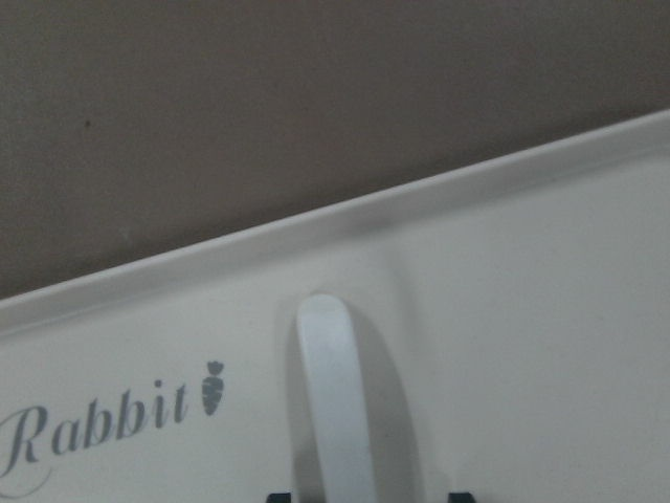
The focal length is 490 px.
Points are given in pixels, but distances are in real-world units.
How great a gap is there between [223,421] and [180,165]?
0.289ft

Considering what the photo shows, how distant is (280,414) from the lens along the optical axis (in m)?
0.16

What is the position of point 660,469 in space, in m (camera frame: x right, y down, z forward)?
(0.102, 0.068, 0.152)

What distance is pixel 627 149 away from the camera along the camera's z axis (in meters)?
0.16

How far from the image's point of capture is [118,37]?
0.17 meters

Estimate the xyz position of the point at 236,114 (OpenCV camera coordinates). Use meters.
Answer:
(-0.035, -0.049, 0.170)

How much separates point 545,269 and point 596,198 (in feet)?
0.10

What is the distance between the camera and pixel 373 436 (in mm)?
156

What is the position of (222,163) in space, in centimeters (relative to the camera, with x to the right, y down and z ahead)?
(-3.9, -3.1, 16.9)

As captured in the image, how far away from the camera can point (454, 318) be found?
0.16 metres

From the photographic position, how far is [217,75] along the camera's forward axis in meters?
0.17

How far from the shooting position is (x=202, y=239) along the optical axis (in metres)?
0.17

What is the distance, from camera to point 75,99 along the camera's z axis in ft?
0.57

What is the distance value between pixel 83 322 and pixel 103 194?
0.145 ft

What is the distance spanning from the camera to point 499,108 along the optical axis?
6.56 inches

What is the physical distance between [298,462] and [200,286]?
66 mm

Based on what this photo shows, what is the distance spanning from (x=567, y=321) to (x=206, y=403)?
0.12m

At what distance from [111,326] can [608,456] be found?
0.546 ft
